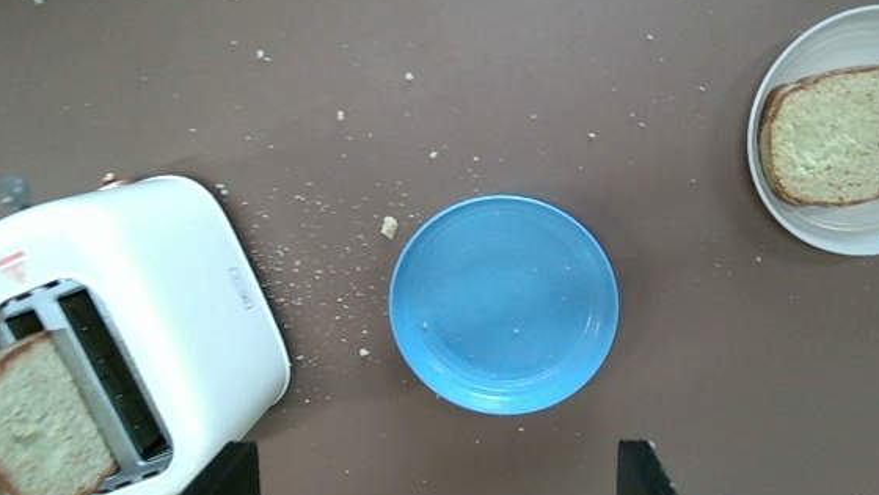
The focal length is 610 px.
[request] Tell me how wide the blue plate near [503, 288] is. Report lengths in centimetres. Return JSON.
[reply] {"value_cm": 19.8}
